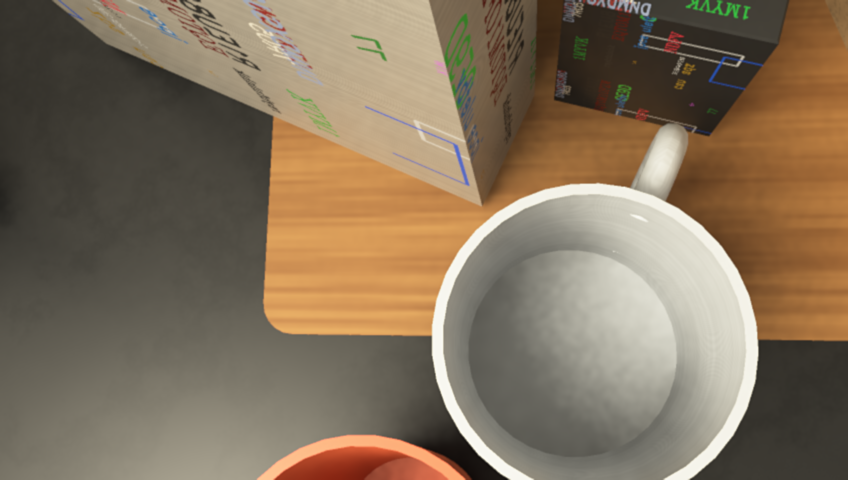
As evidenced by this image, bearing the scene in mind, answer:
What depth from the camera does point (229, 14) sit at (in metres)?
0.224

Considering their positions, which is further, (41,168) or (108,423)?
(41,168)

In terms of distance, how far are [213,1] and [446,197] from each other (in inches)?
5.65

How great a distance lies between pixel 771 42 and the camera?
23.5 cm

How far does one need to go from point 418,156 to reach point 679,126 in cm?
9.4

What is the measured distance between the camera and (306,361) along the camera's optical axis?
0.332 meters

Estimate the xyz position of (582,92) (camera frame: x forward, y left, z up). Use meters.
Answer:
(0.318, -0.064, 0.060)

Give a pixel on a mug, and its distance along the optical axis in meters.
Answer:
(596, 333), 0.314 meters

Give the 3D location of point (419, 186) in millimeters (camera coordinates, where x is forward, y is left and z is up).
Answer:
(338, 2, 23)

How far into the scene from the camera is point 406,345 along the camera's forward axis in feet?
1.076

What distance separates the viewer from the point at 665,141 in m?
0.240

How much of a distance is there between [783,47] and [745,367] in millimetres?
177

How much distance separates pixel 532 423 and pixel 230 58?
180 mm

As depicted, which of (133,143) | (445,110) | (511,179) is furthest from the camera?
(133,143)

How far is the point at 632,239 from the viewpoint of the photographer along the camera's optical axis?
26.8 cm

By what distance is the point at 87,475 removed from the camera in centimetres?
33.6

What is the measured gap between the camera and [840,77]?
323 mm

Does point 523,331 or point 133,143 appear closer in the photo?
point 523,331
